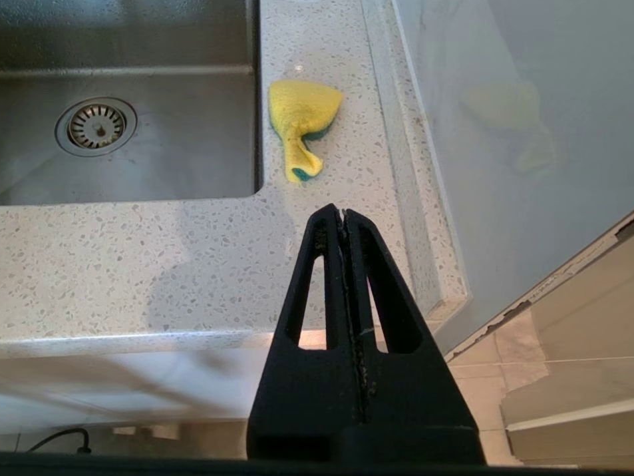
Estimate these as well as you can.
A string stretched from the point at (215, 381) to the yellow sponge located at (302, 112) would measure 26 cm.
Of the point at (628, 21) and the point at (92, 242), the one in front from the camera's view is the point at (628, 21).
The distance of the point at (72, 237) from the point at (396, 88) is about 28 cm.
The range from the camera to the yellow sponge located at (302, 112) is 35 cm.
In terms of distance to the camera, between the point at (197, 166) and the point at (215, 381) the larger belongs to the point at (197, 166).
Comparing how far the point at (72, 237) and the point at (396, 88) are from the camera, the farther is the point at (396, 88).
